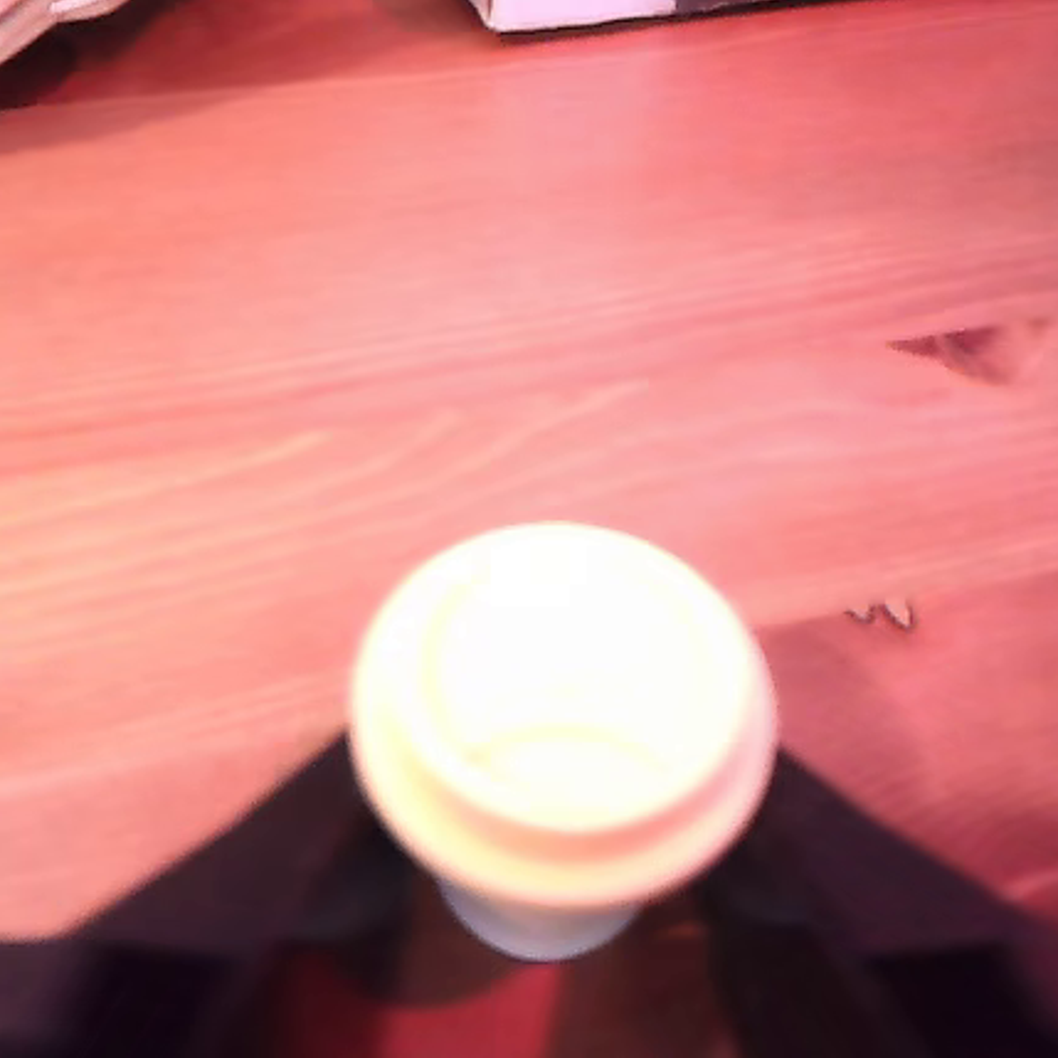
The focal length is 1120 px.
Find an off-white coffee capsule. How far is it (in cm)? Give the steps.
Location: (563, 716)
Edge pixels: (403, 846), (718, 593)
Apparent size = √((718 - 403)² + (846 - 593)²) = 404 px
True size ≈ 3.4 cm
Distance from the camera = focal length · true size / apparent size = 1120 · 3.4 / 404 = 9.4 cm
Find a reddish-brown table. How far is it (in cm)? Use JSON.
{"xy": [445, 294], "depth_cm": 19.1}
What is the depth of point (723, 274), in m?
0.20
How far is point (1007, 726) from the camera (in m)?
0.14
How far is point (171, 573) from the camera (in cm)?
15.4
